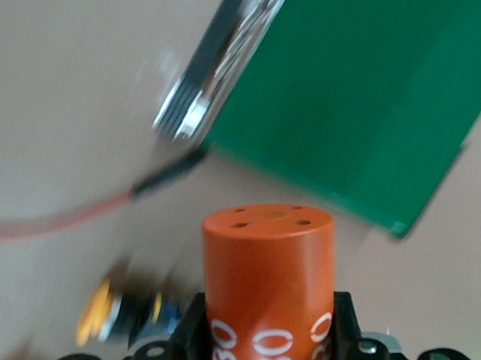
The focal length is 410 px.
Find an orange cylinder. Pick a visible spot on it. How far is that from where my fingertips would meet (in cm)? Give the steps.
Where the fingertips would meet: at (273, 314), depth: about 16.4 cm
Orange cylinder: at (268, 255), depth: about 11.2 cm
Ahead = object depth - fingertip depth = 11.2 - 16.4 = -5.2 cm
Right of the fingertips: about 0.2 cm
Down from the fingertips: about -3.6 cm
Total distance = sqrt(ahead^2 + right^2 + down^2) = sqrt((-5.2)^2 + 0.2^2 + (-3.6)^2) = 6.3 cm
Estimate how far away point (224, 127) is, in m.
0.222
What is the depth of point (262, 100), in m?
0.223
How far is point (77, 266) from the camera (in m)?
0.289
